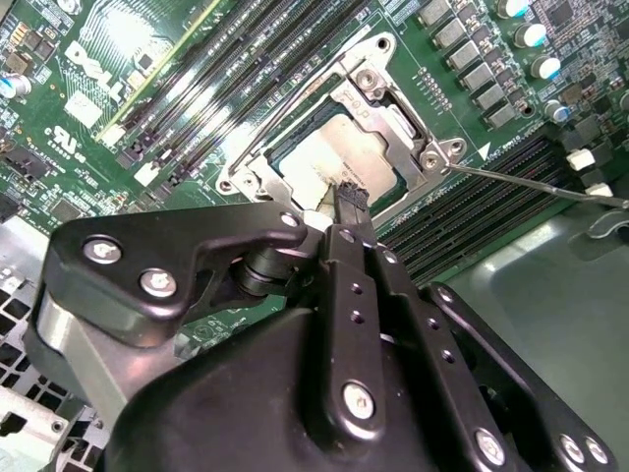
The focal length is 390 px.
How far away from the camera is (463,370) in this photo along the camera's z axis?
0.271 feet

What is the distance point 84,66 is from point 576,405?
0.232m

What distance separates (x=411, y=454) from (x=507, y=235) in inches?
6.32

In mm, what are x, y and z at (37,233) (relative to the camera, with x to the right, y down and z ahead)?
(-159, 0, 221)

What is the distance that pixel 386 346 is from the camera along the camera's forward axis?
0.090 meters

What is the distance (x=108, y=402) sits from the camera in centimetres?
6.3

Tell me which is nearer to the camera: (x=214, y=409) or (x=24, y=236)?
(x=214, y=409)

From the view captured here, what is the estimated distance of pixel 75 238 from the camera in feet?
0.228

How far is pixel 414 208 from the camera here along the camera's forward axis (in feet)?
0.626

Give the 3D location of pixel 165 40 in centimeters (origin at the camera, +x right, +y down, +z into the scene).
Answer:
(-6.0, -7.8, 15.6)

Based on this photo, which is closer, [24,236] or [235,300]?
[235,300]

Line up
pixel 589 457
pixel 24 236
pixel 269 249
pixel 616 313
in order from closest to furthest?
1. pixel 589 457
2. pixel 269 249
3. pixel 616 313
4. pixel 24 236

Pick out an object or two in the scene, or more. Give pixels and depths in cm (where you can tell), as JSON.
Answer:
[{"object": "cpu cover", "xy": [392, 107], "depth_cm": 16.1}, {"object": "thin wire locking lever", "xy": [531, 183]}]

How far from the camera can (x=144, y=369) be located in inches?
2.59

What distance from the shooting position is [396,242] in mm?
201

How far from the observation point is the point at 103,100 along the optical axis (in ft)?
0.555

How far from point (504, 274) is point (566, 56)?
0.335 feet

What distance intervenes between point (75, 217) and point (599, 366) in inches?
9.53
